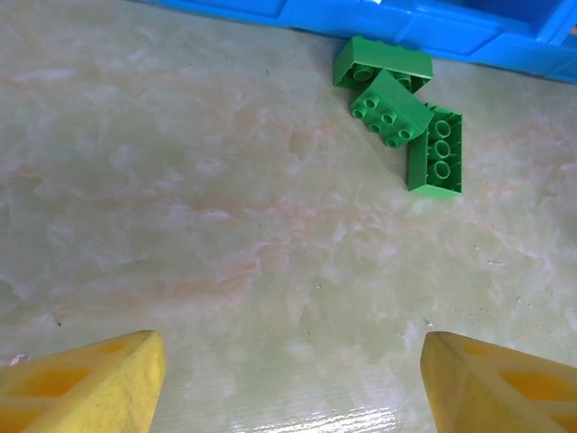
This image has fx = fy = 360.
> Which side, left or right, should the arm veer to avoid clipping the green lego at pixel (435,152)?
Left.
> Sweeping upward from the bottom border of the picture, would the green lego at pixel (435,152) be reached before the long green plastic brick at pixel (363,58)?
Yes.
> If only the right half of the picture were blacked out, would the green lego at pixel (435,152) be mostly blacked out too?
Yes.
